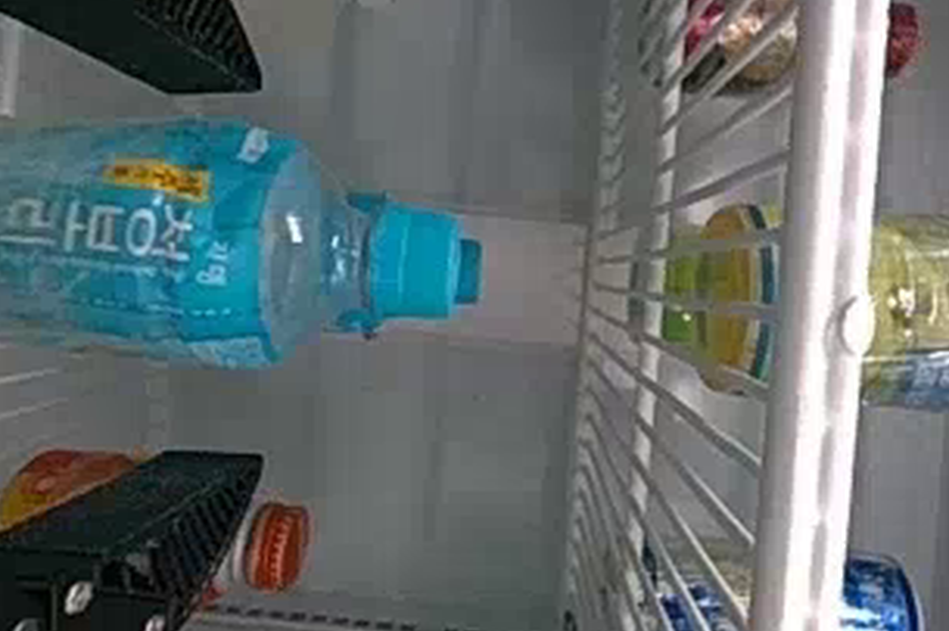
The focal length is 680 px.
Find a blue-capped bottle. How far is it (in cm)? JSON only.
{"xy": [163, 240], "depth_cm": 15.9}
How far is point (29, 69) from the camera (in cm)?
29.5
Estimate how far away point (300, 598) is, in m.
0.461
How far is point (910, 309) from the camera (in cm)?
17.0
